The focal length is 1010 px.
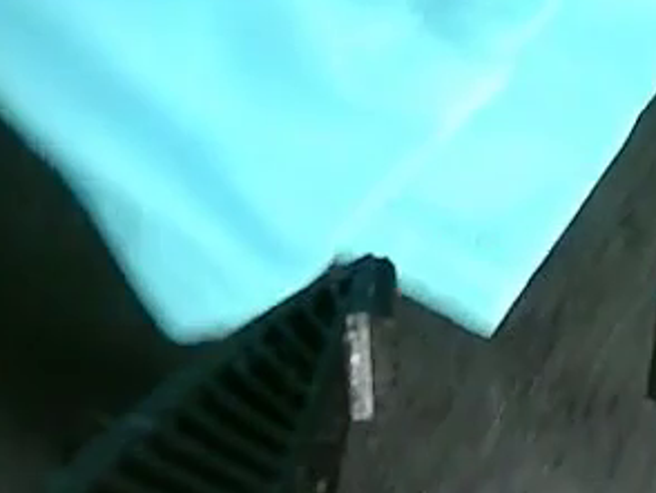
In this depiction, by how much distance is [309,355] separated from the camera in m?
0.116

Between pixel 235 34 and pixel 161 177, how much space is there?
3.8 cm

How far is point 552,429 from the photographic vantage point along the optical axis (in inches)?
9.87

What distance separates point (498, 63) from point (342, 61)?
3.3 centimetres

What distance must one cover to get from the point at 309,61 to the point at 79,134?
0.054m

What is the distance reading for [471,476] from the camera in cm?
25.8

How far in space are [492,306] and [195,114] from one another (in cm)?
8.1

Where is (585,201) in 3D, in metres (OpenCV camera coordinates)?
(0.058, -0.010, 0.226)

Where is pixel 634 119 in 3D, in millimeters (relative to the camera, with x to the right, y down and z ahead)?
(67, -28, 217)

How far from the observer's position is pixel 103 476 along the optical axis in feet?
0.316

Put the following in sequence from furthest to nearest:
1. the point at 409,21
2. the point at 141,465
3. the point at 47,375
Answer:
the point at 47,375
the point at 409,21
the point at 141,465

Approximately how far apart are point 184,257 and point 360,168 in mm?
46

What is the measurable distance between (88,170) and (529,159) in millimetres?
98

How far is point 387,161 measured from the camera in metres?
0.224

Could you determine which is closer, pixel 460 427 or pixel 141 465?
pixel 141 465

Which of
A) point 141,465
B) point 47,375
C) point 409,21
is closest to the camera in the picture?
point 141,465

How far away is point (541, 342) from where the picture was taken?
0.792ft

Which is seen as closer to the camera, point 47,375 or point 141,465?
point 141,465

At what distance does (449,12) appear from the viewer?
0.206 meters

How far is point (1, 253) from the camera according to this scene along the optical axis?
0.798 feet

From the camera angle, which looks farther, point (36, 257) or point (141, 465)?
point (36, 257)

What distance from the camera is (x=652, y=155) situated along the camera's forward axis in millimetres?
220

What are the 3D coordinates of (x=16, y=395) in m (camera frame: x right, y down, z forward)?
(-0.074, 0.035, 0.259)
